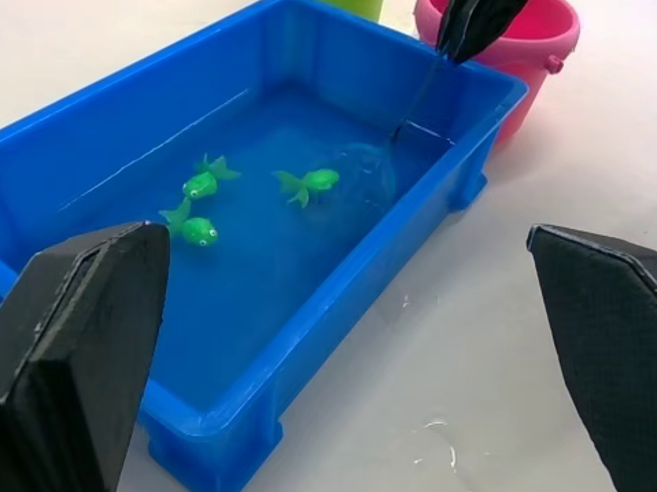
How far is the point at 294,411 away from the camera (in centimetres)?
24.5

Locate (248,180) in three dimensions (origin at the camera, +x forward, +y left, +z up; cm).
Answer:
(33.9, 5.0, 4.1)

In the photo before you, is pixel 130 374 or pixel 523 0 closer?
pixel 130 374

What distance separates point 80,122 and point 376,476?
0.234m

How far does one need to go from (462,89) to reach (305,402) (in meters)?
0.216

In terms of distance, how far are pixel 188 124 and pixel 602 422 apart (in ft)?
1.069

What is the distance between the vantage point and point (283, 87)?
0.414 m

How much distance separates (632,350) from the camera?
0.229 feet

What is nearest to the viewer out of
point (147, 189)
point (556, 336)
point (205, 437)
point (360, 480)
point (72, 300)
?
point (72, 300)

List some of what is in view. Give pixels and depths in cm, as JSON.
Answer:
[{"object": "table", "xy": [450, 441], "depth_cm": 24.4}]

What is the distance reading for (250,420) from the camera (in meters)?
0.200

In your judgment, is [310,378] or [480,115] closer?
[310,378]

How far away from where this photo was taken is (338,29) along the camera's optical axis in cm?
37.2

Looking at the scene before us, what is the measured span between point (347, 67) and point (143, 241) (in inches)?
12.77

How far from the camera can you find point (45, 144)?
27.2cm

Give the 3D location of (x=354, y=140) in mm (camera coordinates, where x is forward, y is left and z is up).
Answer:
(381, -18, 74)

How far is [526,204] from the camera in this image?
0.368 metres

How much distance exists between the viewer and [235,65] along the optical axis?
376 mm
